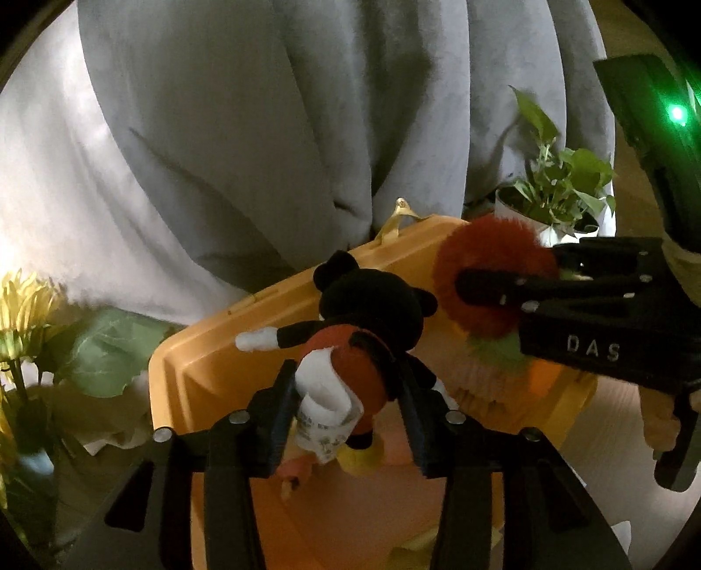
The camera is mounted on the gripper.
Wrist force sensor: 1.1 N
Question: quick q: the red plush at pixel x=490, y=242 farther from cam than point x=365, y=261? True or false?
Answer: False.

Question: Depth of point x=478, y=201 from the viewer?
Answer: About 15.4in.

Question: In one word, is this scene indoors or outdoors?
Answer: Indoors

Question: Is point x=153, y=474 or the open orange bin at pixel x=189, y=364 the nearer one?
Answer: Point x=153, y=474 sits closer.

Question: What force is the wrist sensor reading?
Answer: The wrist sensor reads 1.1 N.

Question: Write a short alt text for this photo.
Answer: A gripper reaches toward a plush toy over a bin while another gripper holds a fuzzy ball nearby.

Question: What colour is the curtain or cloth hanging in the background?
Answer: Grey

